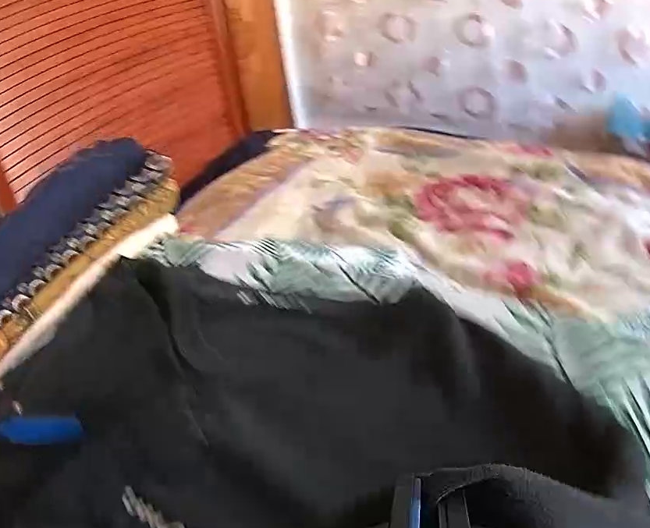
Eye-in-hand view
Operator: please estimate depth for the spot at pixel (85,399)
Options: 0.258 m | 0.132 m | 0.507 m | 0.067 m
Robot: 0.258 m
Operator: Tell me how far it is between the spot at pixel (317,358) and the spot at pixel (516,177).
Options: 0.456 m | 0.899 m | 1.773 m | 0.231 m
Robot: 0.899 m
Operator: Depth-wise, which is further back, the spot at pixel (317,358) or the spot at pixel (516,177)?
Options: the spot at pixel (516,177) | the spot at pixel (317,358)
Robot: the spot at pixel (516,177)
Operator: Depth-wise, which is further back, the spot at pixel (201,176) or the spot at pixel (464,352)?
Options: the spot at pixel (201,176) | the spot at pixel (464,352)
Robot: the spot at pixel (201,176)
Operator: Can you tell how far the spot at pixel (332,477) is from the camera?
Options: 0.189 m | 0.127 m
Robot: 0.189 m
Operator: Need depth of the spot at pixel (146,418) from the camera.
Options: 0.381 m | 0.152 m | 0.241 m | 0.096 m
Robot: 0.241 m
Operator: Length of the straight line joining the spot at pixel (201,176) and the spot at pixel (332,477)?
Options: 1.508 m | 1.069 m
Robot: 1.069 m
